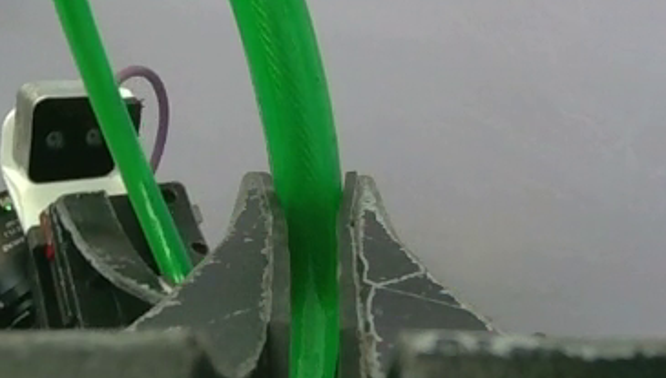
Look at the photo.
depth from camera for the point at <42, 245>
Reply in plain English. Depth: 33.0cm.
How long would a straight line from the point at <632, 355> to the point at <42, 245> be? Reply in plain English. Somewhere around 32.3cm.
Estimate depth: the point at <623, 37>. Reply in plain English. Approximately 72.8cm.
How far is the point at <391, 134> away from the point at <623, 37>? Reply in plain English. My estimate is 23.5cm.
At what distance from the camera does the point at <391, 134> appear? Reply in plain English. It's 75.9cm away.
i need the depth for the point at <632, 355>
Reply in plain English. Somewhere near 3.5cm.
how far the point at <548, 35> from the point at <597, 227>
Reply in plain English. ~21.4cm
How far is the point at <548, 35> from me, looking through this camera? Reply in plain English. Its depth is about 72.4cm.
